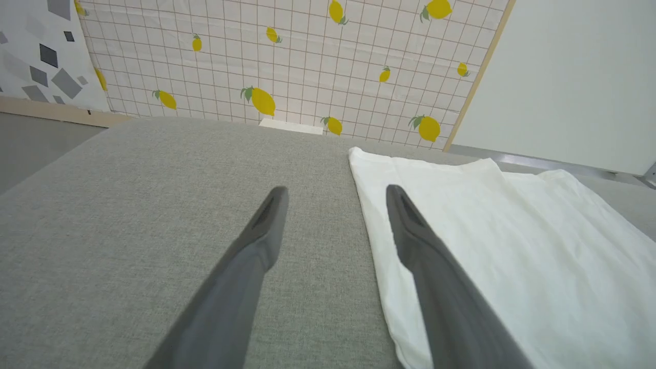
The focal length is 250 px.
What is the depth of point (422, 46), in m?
0.76
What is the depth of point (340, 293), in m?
0.18
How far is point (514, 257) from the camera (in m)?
0.23
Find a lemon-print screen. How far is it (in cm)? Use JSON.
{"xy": [287, 51], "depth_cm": 78.5}
